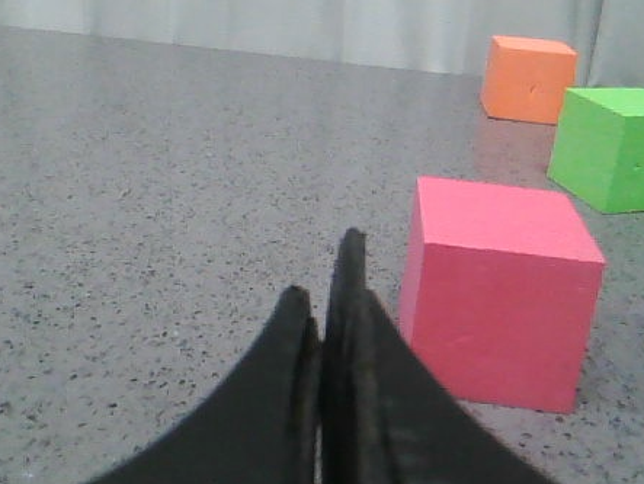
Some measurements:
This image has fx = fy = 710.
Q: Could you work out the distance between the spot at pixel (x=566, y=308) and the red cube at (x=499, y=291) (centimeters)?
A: 2.3 centimetres
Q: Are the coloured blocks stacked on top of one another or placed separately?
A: The coloured blocks are placed separately on the surface.
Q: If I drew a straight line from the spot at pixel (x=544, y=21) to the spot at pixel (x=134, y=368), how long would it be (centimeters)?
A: 60.6 centimetres
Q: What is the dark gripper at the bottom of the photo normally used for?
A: Grasping and moving objects
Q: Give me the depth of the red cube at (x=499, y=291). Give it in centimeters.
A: 24.2 centimetres
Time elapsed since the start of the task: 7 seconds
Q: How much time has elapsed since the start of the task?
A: 7 seconds
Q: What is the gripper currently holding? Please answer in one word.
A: Nothing
